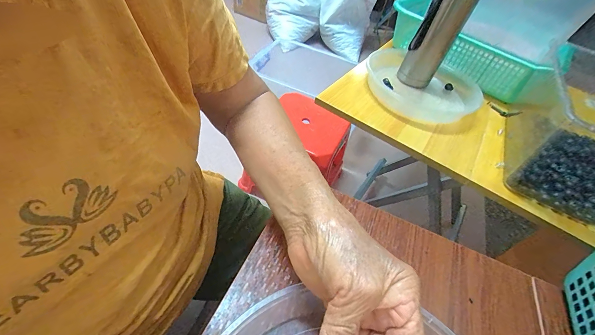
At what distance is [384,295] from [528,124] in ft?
2.00

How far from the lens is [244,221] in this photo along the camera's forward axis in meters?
0.44

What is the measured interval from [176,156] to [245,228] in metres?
0.22

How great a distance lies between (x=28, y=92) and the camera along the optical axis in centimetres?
14.5

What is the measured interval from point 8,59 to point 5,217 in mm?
84

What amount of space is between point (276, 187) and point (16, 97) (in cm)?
16.5

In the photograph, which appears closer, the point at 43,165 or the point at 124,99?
the point at 43,165

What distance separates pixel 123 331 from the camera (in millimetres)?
240

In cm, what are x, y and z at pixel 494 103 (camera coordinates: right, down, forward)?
(43.4, -14.0, 61.6)

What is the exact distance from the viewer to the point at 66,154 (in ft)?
0.55

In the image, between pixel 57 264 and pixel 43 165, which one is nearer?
pixel 43 165

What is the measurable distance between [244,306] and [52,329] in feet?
0.44

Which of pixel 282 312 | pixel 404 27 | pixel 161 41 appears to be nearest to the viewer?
pixel 161 41

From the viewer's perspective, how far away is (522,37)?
73.2cm

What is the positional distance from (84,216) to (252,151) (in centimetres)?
14.3

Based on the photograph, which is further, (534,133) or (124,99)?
(534,133)

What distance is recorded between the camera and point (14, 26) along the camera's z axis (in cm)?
13.4

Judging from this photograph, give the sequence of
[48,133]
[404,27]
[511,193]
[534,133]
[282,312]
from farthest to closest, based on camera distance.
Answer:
[404,27] > [534,133] > [511,193] > [282,312] > [48,133]

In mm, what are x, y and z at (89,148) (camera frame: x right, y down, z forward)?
(-131, -12, 176)

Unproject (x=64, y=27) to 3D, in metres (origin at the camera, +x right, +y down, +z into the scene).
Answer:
(-0.126, -0.076, 0.152)

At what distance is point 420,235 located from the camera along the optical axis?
0.32 metres

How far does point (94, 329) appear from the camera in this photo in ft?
0.71

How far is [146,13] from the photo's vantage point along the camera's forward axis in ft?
0.63
